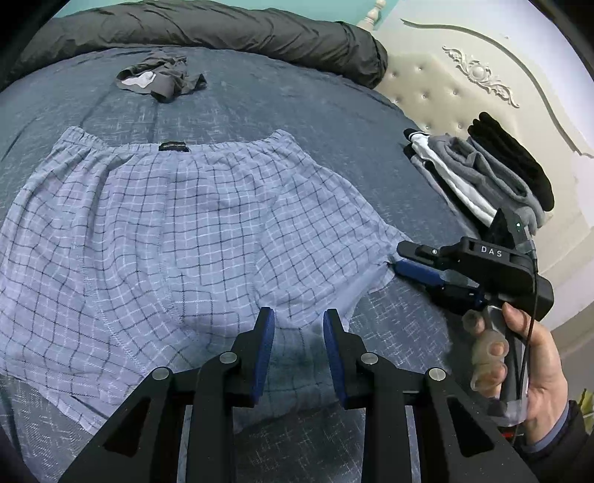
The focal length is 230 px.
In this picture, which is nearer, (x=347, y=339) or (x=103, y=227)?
(x=347, y=339)

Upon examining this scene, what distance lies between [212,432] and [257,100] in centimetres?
45.1

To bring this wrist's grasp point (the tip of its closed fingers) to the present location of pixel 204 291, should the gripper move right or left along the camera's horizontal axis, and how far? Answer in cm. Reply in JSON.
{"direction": "left", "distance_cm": 6.0}

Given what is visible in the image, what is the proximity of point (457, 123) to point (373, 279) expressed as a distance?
30.53 inches

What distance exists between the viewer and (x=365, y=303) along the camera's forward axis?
0.654 ft

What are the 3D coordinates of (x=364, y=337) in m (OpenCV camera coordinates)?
(0.055, 0.070, 0.177)

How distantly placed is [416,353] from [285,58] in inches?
37.14

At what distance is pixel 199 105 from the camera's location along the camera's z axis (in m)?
0.268

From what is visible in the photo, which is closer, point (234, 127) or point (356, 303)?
point (356, 303)

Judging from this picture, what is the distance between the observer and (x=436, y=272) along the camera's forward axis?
22.1cm

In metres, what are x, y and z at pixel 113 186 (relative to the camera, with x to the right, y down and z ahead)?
(-0.153, -0.055, 0.138)

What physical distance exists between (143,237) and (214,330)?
87 millimetres

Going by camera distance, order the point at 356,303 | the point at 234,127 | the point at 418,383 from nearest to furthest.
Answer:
the point at 418,383 < the point at 356,303 < the point at 234,127

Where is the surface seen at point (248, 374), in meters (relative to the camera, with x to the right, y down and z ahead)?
(-0.018, 0.042, 0.071)

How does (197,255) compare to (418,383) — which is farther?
(197,255)

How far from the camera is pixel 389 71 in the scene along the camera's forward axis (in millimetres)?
710

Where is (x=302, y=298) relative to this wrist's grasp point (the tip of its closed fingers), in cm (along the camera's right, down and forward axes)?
(0.3, -0.1, 4.1)

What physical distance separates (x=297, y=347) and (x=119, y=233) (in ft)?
0.500

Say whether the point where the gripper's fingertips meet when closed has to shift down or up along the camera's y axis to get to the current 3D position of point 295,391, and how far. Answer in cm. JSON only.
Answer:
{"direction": "down", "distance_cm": 4.8}

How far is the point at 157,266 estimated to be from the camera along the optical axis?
0.446 feet

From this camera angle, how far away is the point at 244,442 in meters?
0.099

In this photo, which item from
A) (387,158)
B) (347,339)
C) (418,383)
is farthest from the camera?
(387,158)

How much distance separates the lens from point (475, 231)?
1.189 feet

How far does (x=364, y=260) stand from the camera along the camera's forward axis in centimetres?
21.9

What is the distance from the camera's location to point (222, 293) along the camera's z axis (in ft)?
0.490

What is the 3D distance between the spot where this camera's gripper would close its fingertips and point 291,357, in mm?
31

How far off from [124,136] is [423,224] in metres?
0.429
